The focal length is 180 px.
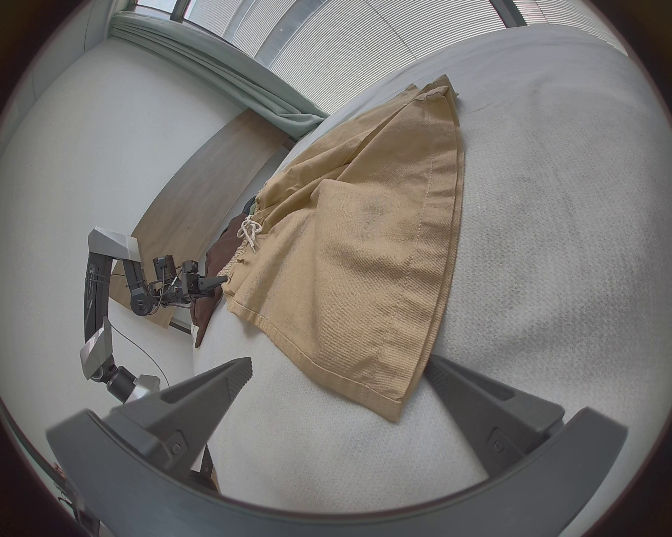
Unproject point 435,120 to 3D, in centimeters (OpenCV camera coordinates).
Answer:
(7.9, -11.7, 10.5)

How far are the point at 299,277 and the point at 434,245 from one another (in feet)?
0.42

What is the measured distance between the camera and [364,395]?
7.6 centimetres

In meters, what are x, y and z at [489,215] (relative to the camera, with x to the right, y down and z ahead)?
(0.076, -0.027, 0.071)

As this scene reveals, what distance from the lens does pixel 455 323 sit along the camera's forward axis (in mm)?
64

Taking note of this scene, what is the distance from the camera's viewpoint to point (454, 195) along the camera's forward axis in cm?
9.0

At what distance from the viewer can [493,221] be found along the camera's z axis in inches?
2.68

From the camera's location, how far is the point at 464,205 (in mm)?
84

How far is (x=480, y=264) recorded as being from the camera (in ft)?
0.22

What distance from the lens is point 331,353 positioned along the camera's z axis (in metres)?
0.10

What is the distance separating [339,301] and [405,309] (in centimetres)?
4.3

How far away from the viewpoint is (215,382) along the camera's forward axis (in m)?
0.06

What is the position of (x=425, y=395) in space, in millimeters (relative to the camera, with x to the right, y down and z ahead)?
(36, 50, 59)

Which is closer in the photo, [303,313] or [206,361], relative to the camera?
[303,313]

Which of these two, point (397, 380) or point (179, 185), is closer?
point (397, 380)

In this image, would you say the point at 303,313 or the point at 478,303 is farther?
the point at 303,313

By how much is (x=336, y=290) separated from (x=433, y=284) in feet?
0.20

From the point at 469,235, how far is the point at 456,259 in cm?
1.5

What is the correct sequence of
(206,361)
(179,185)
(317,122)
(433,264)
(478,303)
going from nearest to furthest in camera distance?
1. (478,303)
2. (433,264)
3. (206,361)
4. (179,185)
5. (317,122)

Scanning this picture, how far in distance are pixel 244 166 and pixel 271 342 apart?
3.946 feet

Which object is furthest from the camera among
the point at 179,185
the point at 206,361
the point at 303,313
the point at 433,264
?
the point at 179,185

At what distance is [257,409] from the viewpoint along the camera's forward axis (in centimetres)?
12.3

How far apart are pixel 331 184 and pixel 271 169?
3.908ft
